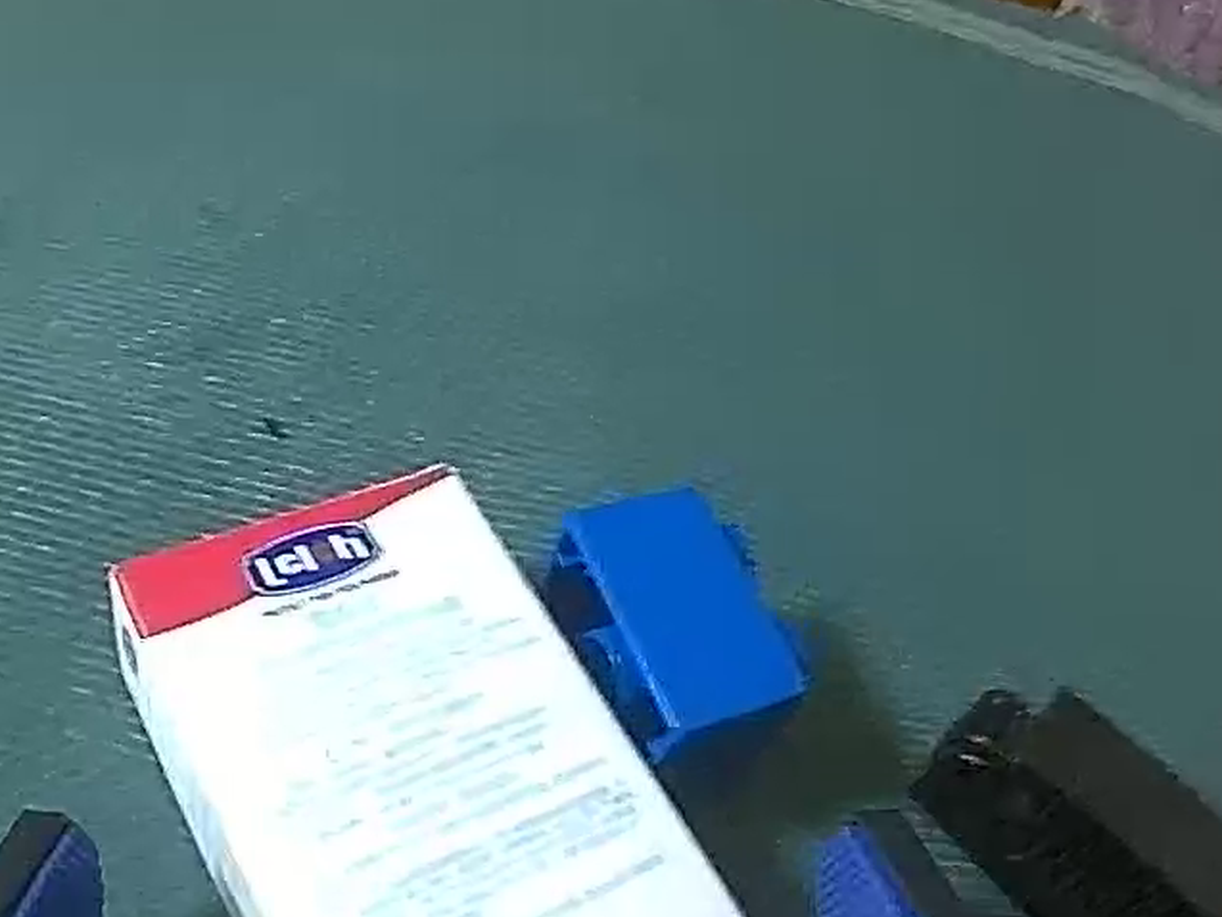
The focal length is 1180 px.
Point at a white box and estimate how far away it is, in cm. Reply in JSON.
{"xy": [474, 904], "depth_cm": 11.6}
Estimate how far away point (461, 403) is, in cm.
20.2
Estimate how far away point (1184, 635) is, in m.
0.192
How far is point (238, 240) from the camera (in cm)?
22.3
